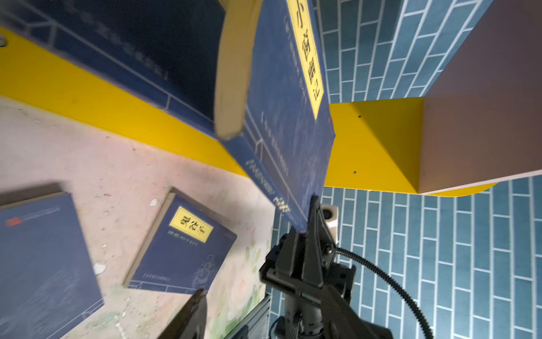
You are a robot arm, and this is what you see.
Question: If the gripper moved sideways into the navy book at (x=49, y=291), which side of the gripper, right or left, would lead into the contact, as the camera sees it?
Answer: Left.

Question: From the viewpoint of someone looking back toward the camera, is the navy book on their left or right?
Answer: Right.

